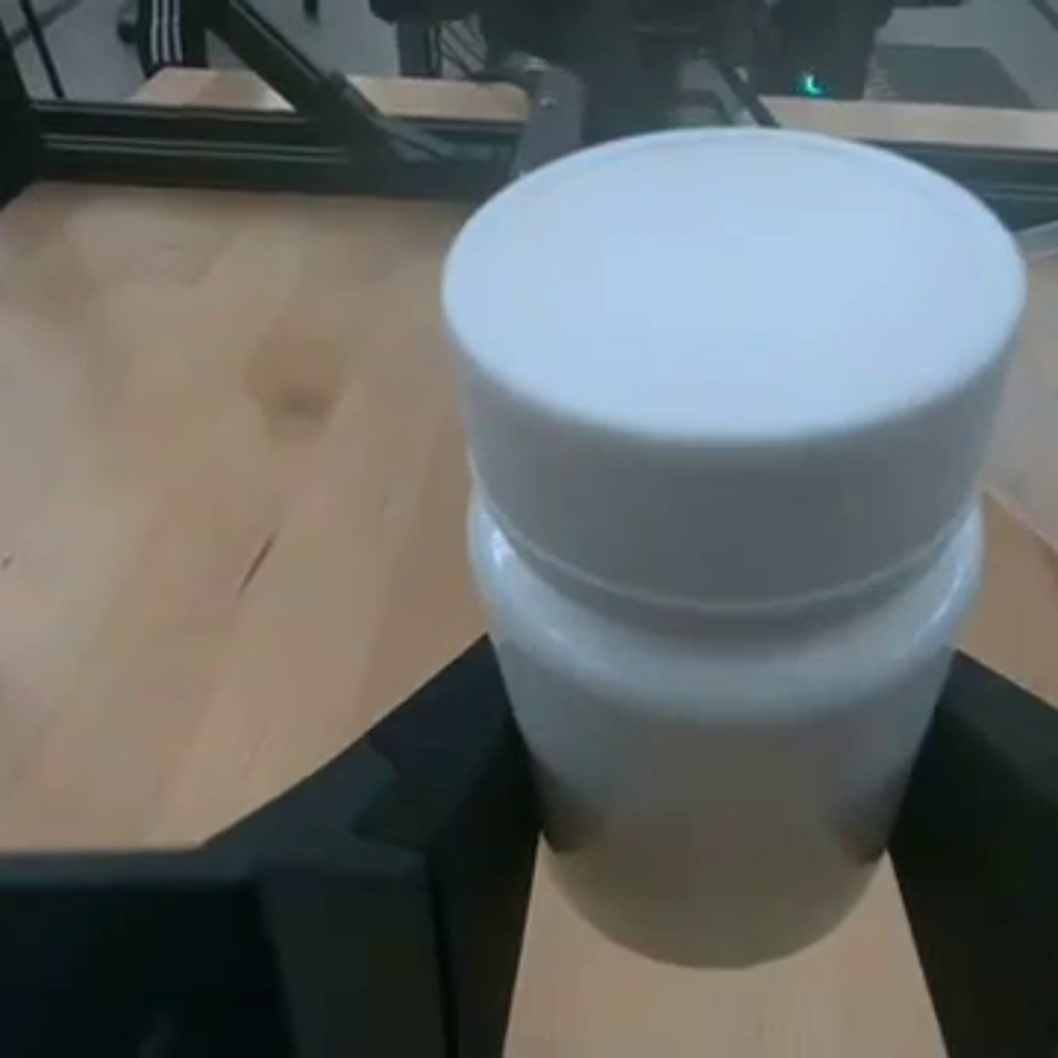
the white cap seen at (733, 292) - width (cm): 3.1
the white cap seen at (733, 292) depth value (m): 0.060
